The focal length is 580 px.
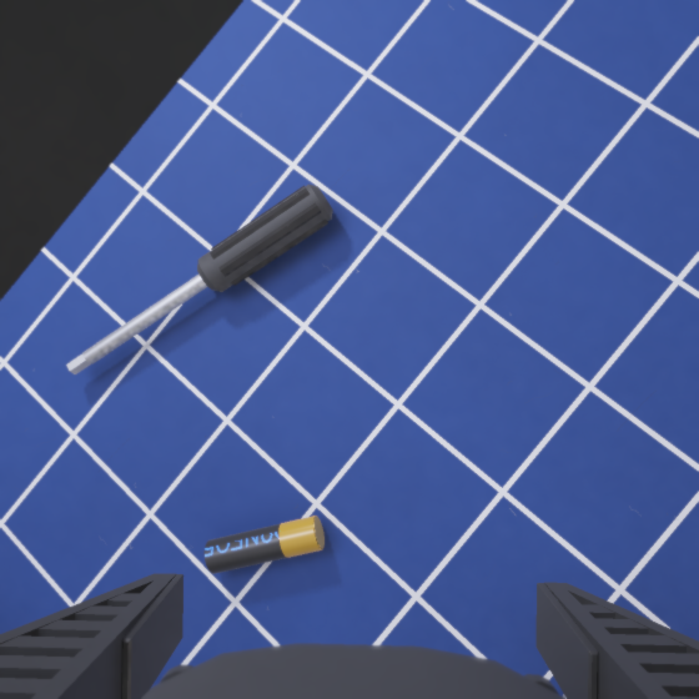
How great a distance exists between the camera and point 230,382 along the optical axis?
10.62 inches

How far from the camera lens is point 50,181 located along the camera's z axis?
0.674m

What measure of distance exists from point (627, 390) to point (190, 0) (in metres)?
0.668

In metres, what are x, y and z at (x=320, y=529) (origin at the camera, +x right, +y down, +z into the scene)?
(-0.013, 0.077, 0.246)

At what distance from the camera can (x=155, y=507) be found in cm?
26.8

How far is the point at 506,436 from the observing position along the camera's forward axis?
0.795 feet

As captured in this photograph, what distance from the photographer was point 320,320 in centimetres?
26.6

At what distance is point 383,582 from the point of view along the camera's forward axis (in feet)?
0.798

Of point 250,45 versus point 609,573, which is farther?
point 250,45

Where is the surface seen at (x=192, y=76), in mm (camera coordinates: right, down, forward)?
(-81, -141, 298)

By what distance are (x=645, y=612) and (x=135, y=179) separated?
0.302 metres

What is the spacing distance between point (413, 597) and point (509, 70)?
237 millimetres

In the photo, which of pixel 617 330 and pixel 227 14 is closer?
pixel 617 330

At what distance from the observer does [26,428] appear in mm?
287

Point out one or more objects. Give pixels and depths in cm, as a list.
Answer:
- screwdriver [230, 262]: 25.8 cm
- battery [265, 544]: 24.1 cm

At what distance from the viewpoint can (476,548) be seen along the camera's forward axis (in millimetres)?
238

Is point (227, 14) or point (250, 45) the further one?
point (227, 14)

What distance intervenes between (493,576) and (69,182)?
675mm
